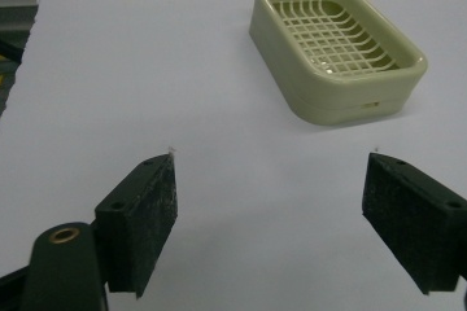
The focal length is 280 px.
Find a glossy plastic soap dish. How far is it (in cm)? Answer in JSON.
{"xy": [335, 58], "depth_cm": 19.6}
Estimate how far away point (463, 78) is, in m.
0.223
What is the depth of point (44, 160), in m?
0.145
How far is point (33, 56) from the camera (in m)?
0.191
